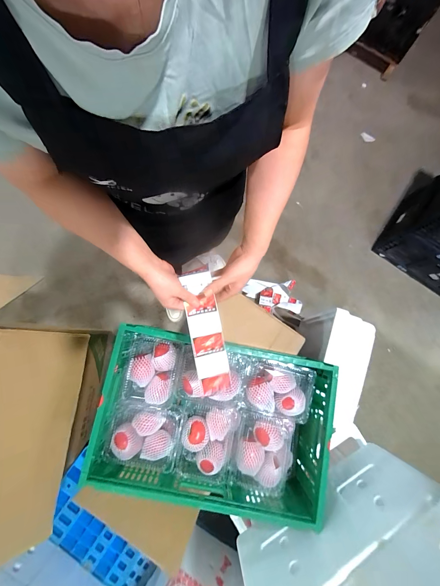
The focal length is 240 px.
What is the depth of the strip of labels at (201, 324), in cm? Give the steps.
Edges: (193, 270), (217, 392)
Actual size ≈ 24.8 cm
Size in pixels = sqrt((217 - 193)^2 + (392 - 270)^2) = 124 px
Distance = focal length * actual size / size in pixels = 240 * 24.8 / 124 = 48.0 cm
